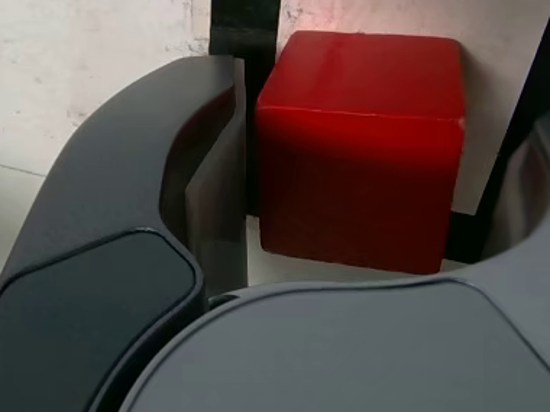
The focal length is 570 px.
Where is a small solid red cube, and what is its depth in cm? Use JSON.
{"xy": [359, 117], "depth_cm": 11.0}
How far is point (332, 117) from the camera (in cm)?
11.0
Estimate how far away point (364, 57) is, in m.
0.129
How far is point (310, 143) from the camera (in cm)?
11.3
